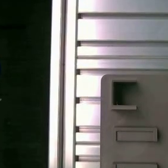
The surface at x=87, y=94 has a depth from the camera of 333 millimeters.
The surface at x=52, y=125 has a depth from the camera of 335 millimeters.
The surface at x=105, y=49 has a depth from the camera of 335 millimeters.
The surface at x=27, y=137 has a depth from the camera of 1229 millimeters.
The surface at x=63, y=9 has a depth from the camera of 352 millimeters.
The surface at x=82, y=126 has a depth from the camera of 333 millimeters.
